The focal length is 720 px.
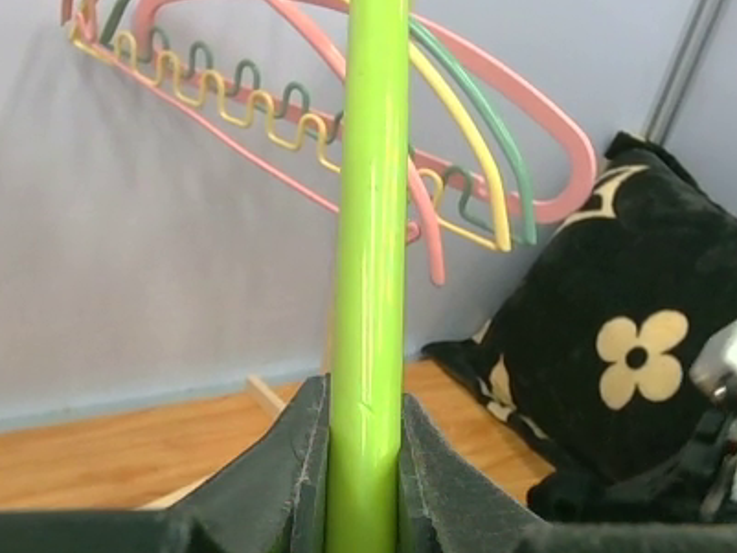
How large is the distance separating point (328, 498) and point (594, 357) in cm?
72.3

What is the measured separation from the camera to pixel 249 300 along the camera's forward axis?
856mm

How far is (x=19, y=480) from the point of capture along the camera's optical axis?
0.704 metres

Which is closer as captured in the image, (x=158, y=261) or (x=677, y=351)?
(x=677, y=351)

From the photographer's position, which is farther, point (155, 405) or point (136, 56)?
point (155, 405)

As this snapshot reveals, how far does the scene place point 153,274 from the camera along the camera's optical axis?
2.554 ft

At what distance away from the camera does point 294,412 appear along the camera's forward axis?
4.82 inches

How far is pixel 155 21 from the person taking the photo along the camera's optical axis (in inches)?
25.50

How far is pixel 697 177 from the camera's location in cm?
97.0

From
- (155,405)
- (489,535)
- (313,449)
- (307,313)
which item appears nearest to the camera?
(489,535)

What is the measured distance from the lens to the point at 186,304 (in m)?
0.816

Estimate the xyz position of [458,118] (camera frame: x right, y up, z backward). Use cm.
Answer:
(5.5, 9.6, -44.5)

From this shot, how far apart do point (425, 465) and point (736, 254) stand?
0.755 metres

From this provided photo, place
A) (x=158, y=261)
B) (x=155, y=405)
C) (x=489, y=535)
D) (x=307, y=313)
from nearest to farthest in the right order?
(x=489, y=535) < (x=158, y=261) < (x=155, y=405) < (x=307, y=313)

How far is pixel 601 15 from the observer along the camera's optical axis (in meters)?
0.876

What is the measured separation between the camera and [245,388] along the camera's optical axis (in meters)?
0.884

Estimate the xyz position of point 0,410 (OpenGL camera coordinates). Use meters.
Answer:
(-0.404, -0.147, -0.776)

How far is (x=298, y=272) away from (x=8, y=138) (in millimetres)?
350

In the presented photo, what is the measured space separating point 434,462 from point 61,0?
61.4 centimetres

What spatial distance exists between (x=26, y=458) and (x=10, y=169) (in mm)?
296

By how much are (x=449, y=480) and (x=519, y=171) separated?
0.392m

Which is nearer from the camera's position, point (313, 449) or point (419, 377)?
point (313, 449)

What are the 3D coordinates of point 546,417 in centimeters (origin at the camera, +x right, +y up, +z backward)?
(21.5, -17.1, -86.0)
